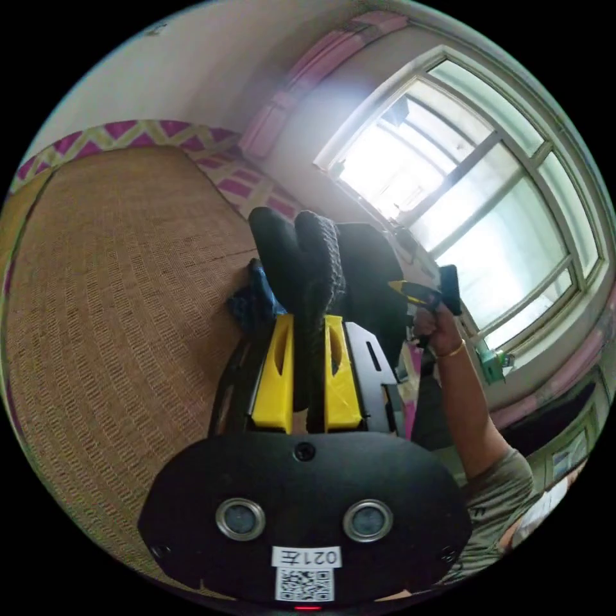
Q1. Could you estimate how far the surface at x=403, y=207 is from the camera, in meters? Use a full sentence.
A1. The estimated depth of the surface at x=403, y=207 from the camera is 1.024 meters.

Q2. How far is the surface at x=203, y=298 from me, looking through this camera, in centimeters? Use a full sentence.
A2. The surface at x=203, y=298 lies at roughly 36.8 centimeters from the camera.

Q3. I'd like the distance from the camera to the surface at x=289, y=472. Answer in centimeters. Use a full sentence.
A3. Looking through the camera, the surface at x=289, y=472 is about 4.0 centimeters away.

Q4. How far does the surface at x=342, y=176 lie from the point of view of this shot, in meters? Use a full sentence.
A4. The estimated depth of the surface at x=342, y=176 from the camera is 1.087 meters.

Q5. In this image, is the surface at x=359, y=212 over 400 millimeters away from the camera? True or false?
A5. true

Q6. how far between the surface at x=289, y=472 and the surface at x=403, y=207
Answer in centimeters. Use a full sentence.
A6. In the real scene, the surface at x=289, y=472 and the surface at x=403, y=207 are separated by 140.3 centimeters, point to point.

